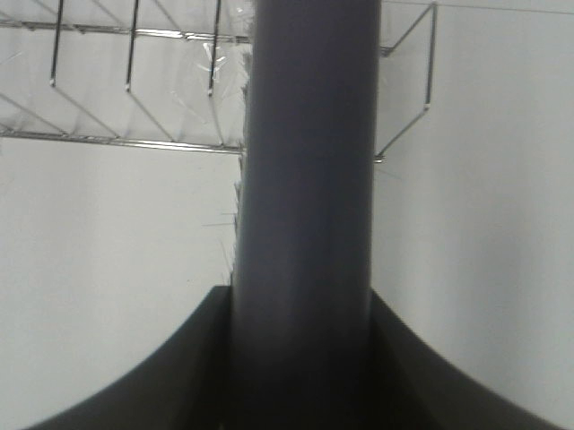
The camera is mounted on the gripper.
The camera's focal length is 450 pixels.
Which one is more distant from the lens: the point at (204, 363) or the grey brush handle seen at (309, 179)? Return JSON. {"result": "grey brush handle seen at (309, 179)"}
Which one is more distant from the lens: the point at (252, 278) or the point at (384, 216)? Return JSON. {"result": "point at (384, 216)"}
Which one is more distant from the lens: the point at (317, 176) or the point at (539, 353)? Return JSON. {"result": "point at (539, 353)"}
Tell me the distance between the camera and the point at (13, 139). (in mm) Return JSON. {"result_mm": 321}
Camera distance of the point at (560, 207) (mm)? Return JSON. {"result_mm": 328}
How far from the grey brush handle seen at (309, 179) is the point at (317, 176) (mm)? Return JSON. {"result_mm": 2}
